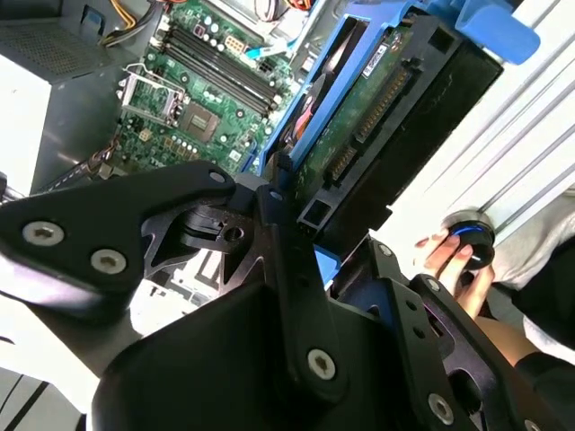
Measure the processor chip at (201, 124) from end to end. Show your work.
Real size ≈ 4.1 cm
Opposite edges: (184, 114), (214, 131)
Size in pixels = √((214 − 184)² + (131 − 114)²) = 34 px
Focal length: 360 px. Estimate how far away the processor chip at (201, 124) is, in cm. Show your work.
Depth = focal length × real size ÷ size in pixels = 360 × 4.1 ÷ 34 = 43.4 cm
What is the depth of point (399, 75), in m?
0.105
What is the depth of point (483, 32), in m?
0.092
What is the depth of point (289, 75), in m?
0.393
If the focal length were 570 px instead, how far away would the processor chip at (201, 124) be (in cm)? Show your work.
Depth = focal length × real size ÷ size in pixels = 570 × 4.1 ÷ 34 = 68.7 cm
